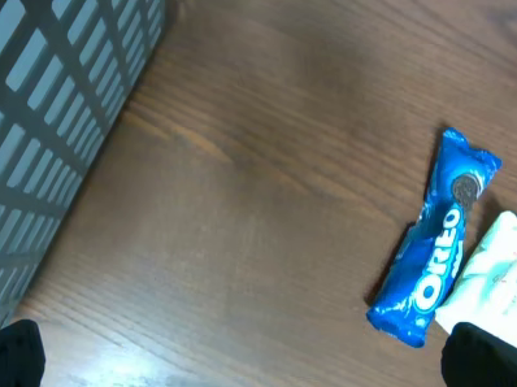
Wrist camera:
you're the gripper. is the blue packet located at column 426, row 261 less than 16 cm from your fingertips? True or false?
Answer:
false
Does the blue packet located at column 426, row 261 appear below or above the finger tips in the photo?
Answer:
above
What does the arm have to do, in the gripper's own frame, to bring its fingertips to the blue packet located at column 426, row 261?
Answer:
15.2 cm right, 12.7 cm down and 21.3 cm forward
